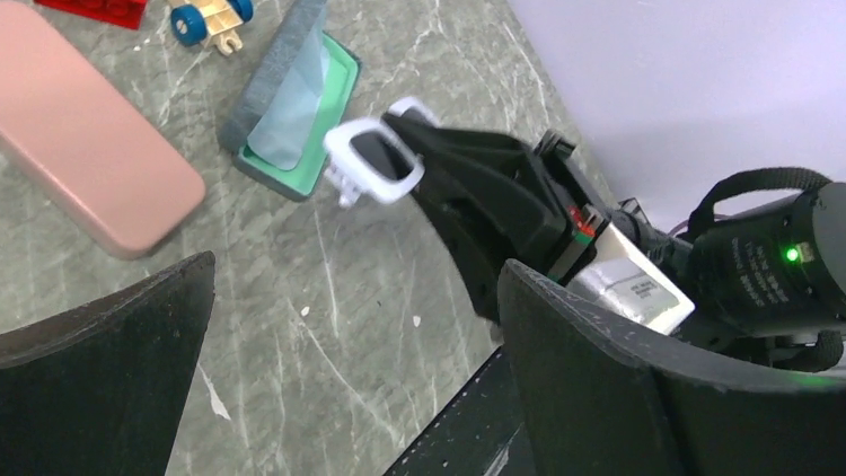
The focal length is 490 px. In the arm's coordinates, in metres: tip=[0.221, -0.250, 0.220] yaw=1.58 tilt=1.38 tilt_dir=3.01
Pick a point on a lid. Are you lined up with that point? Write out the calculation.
Lid: pixel (264, 84)
Where the gripper would land if it went straight down: (171, 351)
Gap right in the picture: about 0.005 m
Gap up in the picture: about 0.152 m
Picture right, in the arm's axes = (cos(yaw), sin(yaw)) = (cos(1.58), sin(1.58)) = (-0.009, 1.000)
Picture up, in the arm's axes = (-sin(yaw), cos(yaw)) = (-1.000, -0.009)
Move = gap right * picture right + gap up * picture up = 0.005 * (-0.009, 1.000) + 0.152 * (-1.000, -0.009) = (-0.152, 0.004) m
Target = tip + move = (0.221, -0.250) + (-0.152, 0.004) = (0.069, -0.246) m
Length of the move = sqrt((-0.152)^2 + 0.004^2) = 0.152 m
Lined up (within 0.02 m)? 0.152 >= 0.02, so no
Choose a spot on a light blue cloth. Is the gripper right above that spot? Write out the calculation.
Light blue cloth: pixel (284, 126)
Where the gripper would land if it went straight down: (171, 351)
Gap right in the picture: about 0.052 m
Gap up in the picture: about 0.181 m
Picture right, in the arm's axes = (cos(yaw), sin(yaw)) = (cos(1.58), sin(1.58)) = (-0.009, 1.000)
Picture up, in the arm's axes = (-sin(yaw), cos(yaw)) = (-1.000, -0.009)
Move = gap right * picture right + gap up * picture up = 0.052 * (-0.009, 1.000) + 0.181 * (-1.000, -0.009) = (-0.181, 0.050) m
Target = tip + move = (0.221, -0.250) + (-0.181, 0.050) = (0.040, -0.200) m
Length of the move = sqrt((-0.181)^2 + 0.050^2) = 0.188 m
Lined up (within 0.02 m)? 0.188 >= 0.02, so no
